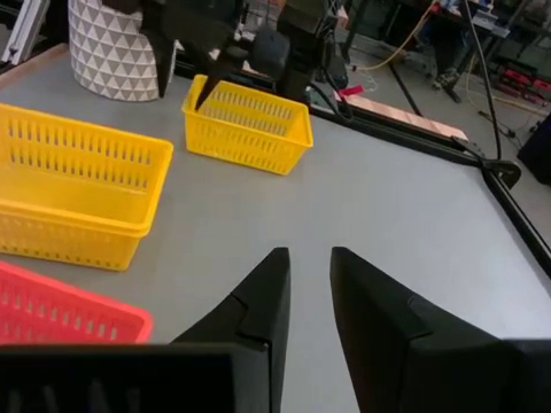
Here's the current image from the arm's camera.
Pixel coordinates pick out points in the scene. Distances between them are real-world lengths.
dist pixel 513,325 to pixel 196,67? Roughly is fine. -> Close to 21 inches.
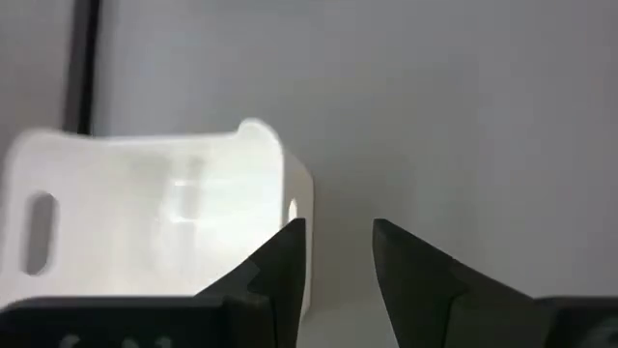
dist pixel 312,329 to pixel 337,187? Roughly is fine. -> Close to 4 inches.
